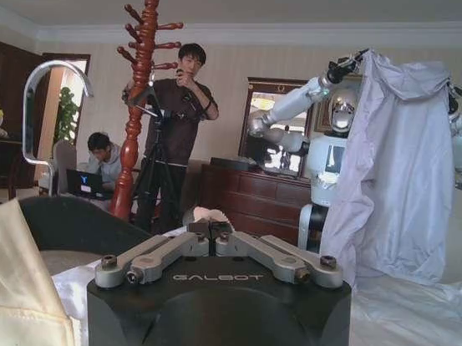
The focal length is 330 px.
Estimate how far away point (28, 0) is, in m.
4.005
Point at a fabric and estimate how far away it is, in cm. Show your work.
Location: (388, 215)
Edges: (379, 274), (414, 62)
Span in pixels = √((414 − 379)² + (274 − 62)²) = 215 px
Actual span ≈ 73.8 cm
Distance = focal length × actual span / span in pixels = 330 × 73.8 / 215 = 113.3 cm
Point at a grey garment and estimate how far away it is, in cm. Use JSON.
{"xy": [108, 169], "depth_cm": 328.9}
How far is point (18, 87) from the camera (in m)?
4.713
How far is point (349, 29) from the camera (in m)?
3.320
